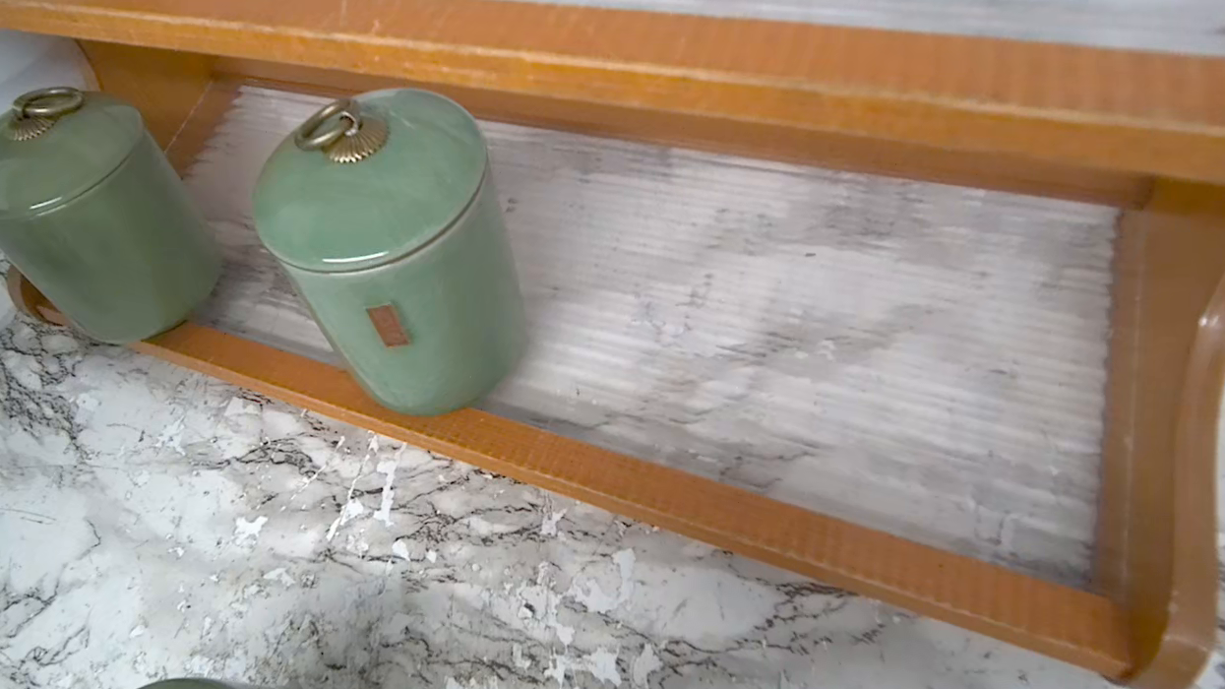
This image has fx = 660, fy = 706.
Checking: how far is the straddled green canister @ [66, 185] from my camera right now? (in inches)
9.7in
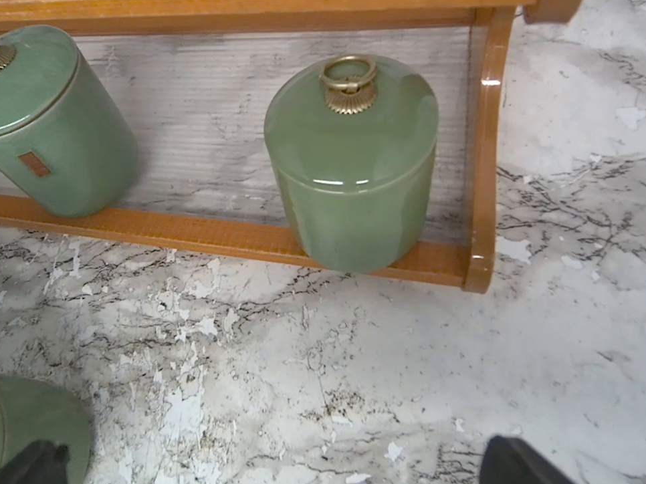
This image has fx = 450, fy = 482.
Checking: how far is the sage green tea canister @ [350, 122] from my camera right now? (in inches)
7.3in
